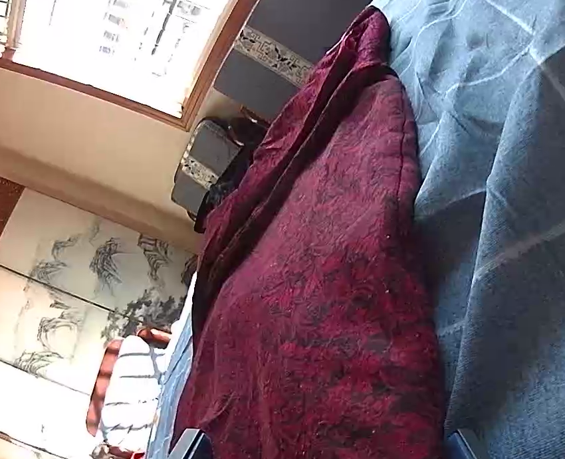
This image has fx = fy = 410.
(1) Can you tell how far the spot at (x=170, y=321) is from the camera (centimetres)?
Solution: approx. 228.8 cm
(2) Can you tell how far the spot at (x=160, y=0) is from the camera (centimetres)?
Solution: approx. 174.1 cm
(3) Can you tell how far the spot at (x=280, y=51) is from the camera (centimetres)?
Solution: approx. 149.5 cm
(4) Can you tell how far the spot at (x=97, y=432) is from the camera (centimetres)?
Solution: approx. 156.6 cm
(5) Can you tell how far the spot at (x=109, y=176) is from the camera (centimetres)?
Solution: approx. 235.8 cm
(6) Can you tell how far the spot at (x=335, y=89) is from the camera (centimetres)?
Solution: approx. 36.2 cm
